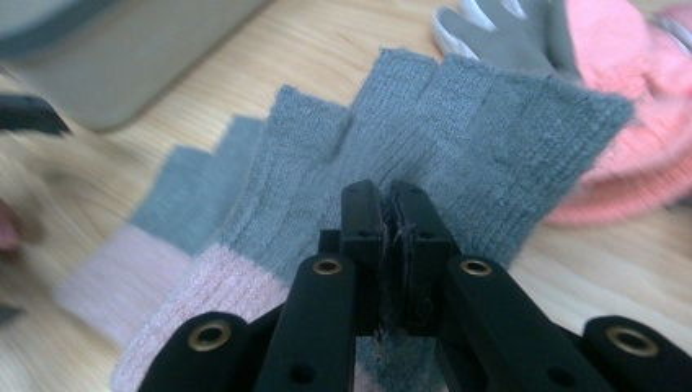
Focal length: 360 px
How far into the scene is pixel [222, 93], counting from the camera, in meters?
0.278 m
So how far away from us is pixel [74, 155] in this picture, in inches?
10.3 in
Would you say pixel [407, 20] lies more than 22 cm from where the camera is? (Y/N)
Y
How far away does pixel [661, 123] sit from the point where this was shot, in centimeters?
16.1 cm
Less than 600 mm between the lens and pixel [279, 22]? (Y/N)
Y
